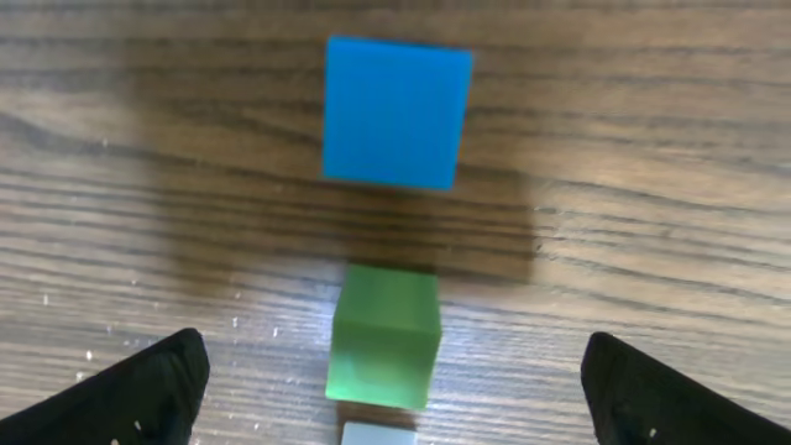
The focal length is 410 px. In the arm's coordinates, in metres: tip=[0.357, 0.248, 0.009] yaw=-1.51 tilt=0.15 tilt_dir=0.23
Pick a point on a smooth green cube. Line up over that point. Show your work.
Smooth green cube: pixel (386, 336)
Spot straight below the gripper: (395, 350)
Error right in the picture ≈ -0.002 m
Error up in the picture ≈ 0.005 m
Picture right, in the arm's axes = (cos(yaw), sin(yaw)) = (cos(-1.51), sin(-1.51)) = (0.061, -0.998)
Picture up, in the arm's axes = (-sin(yaw), cos(yaw)) = (0.998, 0.061)
Move = error right × picture right + error up × picture up = -0.002 × (0.061, -0.998) + 0.005 × (0.998, 0.061) = (0.005, 0.002) m
Target = tip + move = (0.357, 0.248) + (0.005, 0.002) = (0.362, 0.250) m
Length of the move = √(0.005² + 0.002²) = 0.005 m
Already lined up (within 0.02 m)? 0.005 < 0.02, so yes
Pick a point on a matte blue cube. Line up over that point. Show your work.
Matte blue cube: pixel (396, 113)
Spot straight below the gripper: (395, 350)
Error right in the picture ≈ -0.001 m
Error up in the picture ≈ 0.057 m
Picture right, in the arm's axes = (cos(yaw), sin(yaw)) = (cos(-1.51), sin(-1.51)) = (0.061, -0.998)
Picture up, in the arm's axes = (-sin(yaw), cos(yaw)) = (0.998, 0.061)
Move = error right × picture right + error up × picture up = -0.001 × (0.061, -0.998) + 0.057 × (0.998, 0.061) = (0.057, 0.004) m
Target = tip + move = (0.357, 0.248) + (0.057, 0.004) = (0.414, 0.252) m
Length of the move = √(0.057² + 0.004²) = 0.057 m
Already lined up (within 0.02 m)? 0.057 ≥ 0.02, so no
